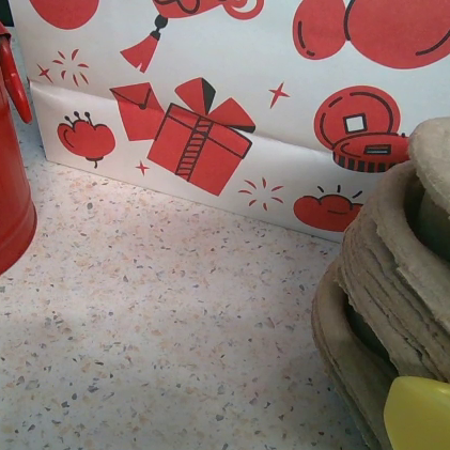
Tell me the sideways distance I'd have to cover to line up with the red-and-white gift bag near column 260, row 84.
right 0.035 m
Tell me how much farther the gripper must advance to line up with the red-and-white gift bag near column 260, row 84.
0.130 m
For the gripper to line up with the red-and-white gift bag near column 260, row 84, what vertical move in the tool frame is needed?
up 0.053 m
